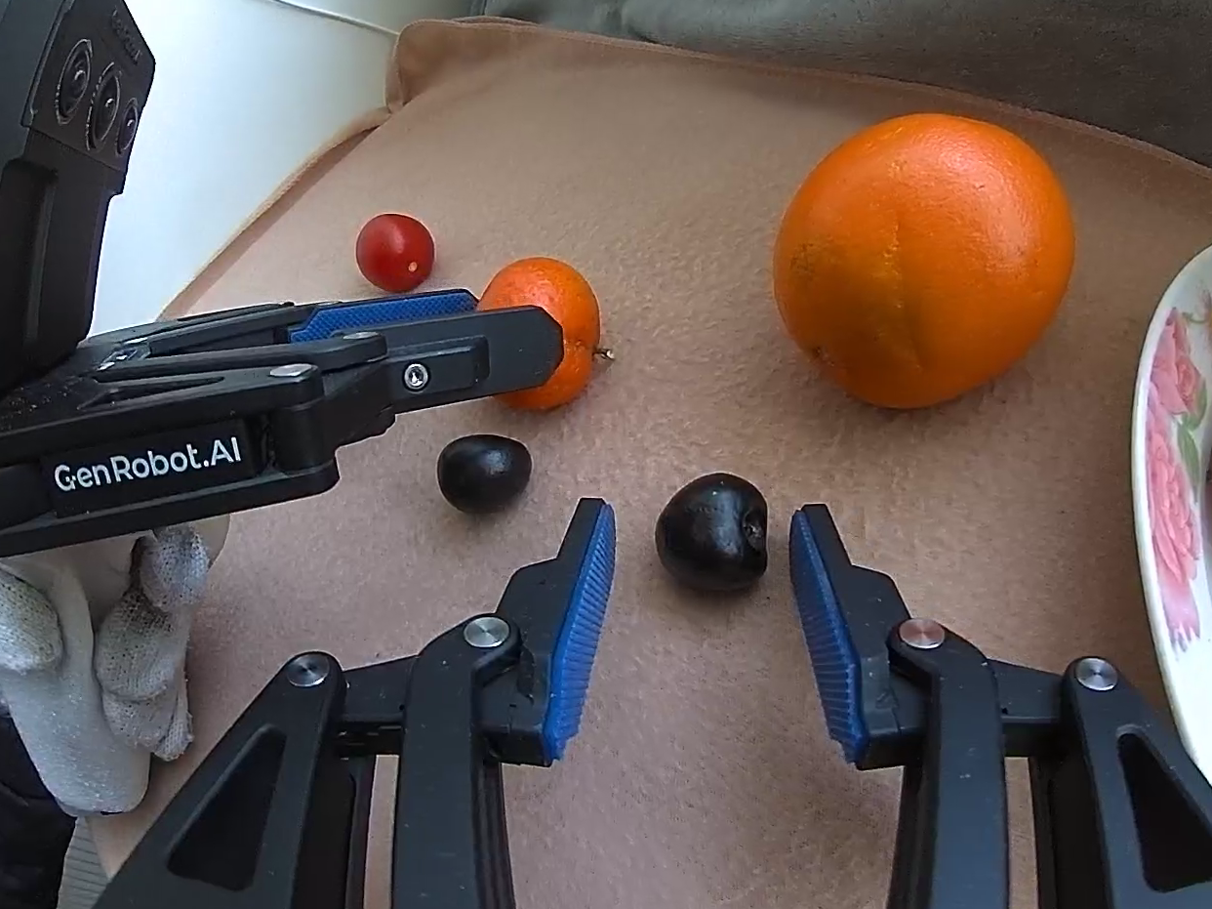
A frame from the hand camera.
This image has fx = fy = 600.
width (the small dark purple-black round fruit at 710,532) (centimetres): 2
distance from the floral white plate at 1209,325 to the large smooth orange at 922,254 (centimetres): 8
